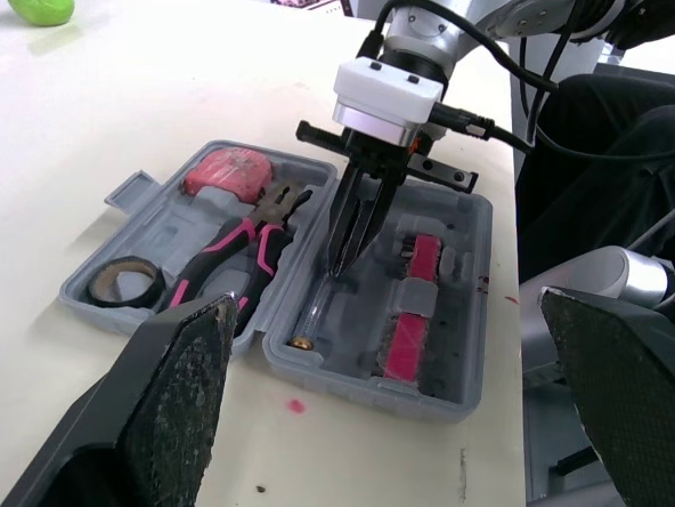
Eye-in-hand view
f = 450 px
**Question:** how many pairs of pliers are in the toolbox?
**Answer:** There is one pair of pliers.

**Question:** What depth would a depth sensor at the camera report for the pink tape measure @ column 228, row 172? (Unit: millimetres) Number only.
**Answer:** 342

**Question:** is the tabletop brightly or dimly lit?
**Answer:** brightly lit, a bit washed out

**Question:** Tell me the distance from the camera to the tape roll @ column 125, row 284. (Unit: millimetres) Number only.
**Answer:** 265

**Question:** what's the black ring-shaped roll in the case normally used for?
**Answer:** taping or insulating things

